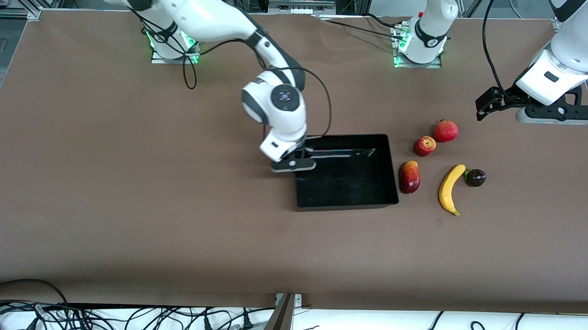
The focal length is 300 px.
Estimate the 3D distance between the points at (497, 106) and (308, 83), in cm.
72.5
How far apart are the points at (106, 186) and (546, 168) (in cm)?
161.7
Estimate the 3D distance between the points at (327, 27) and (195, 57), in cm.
58.0
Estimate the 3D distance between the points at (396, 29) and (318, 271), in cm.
106.4
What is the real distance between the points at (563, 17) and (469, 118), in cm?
75.7
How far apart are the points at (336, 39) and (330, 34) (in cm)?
3.8
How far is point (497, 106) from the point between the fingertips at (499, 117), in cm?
7.5
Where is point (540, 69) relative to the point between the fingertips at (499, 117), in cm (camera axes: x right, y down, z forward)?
-6.6, -4.8, -19.7
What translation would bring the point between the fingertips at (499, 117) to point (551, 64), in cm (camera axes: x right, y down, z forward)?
-5.3, -5.5, -20.2
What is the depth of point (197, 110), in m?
1.19
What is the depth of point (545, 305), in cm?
96.2
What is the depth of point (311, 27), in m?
1.29
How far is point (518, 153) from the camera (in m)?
1.13
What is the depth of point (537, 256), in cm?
100.8
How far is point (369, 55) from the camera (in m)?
1.27
